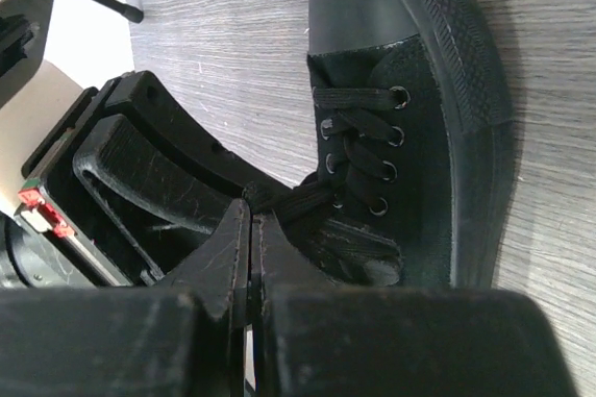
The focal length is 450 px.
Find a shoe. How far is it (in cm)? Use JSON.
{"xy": [416, 143], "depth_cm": 17.8}
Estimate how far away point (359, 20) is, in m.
0.176
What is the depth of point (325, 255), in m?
0.162
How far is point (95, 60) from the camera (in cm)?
67.8
